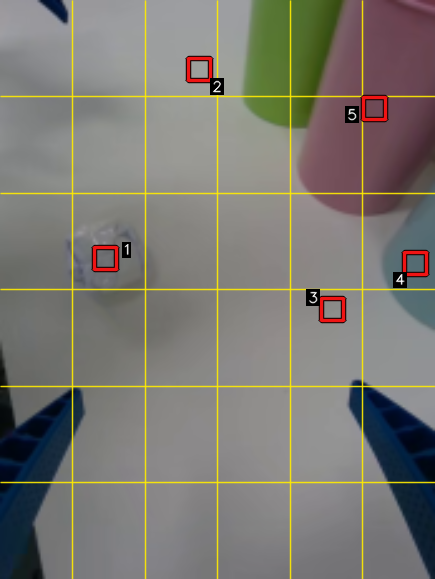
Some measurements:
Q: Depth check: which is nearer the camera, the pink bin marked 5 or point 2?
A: The pink bin marked 5 is nearer the lens.
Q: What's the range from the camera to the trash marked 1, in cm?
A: Close to 33.7 cm.
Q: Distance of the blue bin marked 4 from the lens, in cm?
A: Estimated at 36.4 cm.
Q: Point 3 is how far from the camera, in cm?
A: I'd say 38.9 cm.
